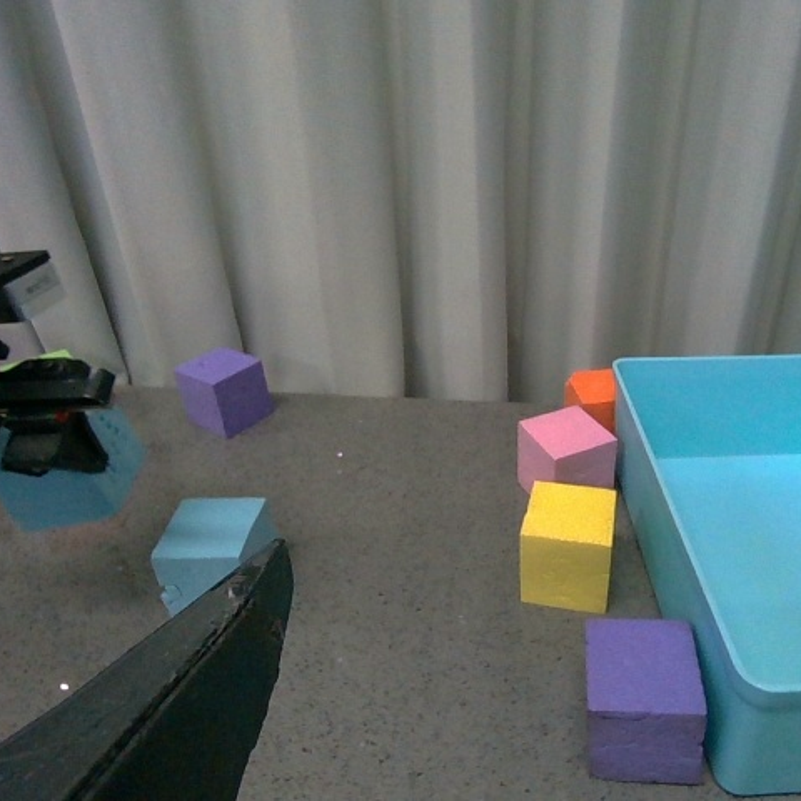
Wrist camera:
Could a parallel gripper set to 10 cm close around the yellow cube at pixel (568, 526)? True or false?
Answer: True
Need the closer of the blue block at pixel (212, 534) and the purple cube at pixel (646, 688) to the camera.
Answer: The purple cube
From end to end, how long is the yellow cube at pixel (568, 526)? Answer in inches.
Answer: 3.3 in
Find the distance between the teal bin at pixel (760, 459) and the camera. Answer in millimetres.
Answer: 609 mm
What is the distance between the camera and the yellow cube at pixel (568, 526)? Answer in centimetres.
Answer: 43.7 cm
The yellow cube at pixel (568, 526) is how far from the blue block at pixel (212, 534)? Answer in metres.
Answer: 0.232 m
